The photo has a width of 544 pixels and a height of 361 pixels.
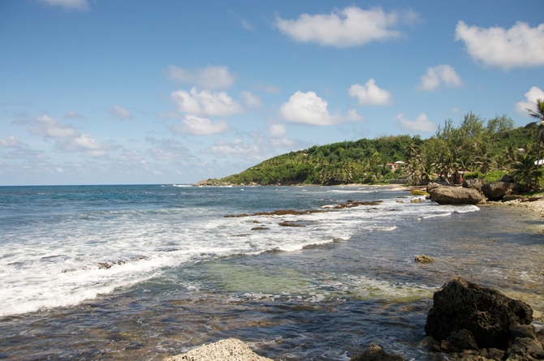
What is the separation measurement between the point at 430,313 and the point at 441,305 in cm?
26

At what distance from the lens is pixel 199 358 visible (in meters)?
4.28

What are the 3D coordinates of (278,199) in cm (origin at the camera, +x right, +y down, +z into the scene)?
(100, 320, 5844)

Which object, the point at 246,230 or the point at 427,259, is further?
the point at 246,230

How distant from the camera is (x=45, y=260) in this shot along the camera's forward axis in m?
12.6

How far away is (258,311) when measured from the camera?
7.45 m

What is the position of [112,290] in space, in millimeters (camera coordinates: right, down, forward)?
(-4103, 2819, 9148)

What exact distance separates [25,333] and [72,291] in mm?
2598

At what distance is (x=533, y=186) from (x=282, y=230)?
38589mm

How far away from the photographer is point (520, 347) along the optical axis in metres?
4.93

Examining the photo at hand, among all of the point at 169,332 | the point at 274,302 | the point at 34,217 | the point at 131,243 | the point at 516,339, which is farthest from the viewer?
the point at 34,217

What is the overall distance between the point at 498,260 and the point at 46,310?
13183 mm

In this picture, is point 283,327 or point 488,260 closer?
point 283,327

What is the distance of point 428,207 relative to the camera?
38.2 meters

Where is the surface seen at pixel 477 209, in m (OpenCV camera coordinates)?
(19.49, 2.78, 33.81)

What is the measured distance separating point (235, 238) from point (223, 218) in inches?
429

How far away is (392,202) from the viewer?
4681 centimetres

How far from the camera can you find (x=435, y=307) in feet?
20.3

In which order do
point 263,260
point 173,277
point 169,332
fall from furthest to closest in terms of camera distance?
point 263,260 → point 173,277 → point 169,332

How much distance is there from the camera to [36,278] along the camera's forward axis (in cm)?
1025

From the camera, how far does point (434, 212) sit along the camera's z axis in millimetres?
31312

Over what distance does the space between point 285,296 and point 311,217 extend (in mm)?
20821
